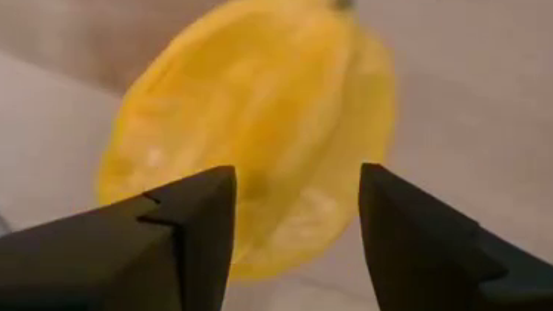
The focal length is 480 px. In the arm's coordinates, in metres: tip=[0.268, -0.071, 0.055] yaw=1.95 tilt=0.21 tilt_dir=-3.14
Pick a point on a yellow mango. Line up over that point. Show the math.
Yellow mango: pixel (253, 126)
Going straight down, the gripper lands at: (290, 167)
Gap right in the image ≈ -0.009 m
Gap up in the image ≈ 0.009 m
Image right, in the arm's axes = (cos(yaw), sin(yaw)) = (cos(1.95), sin(1.95)) = (-0.370, 0.929)
Image up, in the arm's axes = (-sin(yaw), cos(yaw)) = (-0.929, -0.370)
Move = gap right × image right + gap up × image up = -0.009 × (-0.370, 0.929) + 0.009 × (-0.929, -0.370) = (-0.005, -0.012) m
Goal = tip + move = (0.268, -0.071) + (-0.005, -0.012) = (0.263, -0.083) m
Length of the move = √((-0.005)² + (-0.012)²) = 0.013 m
Lined up already (within 0.02 m)? 0.013 < 0.02, so yes
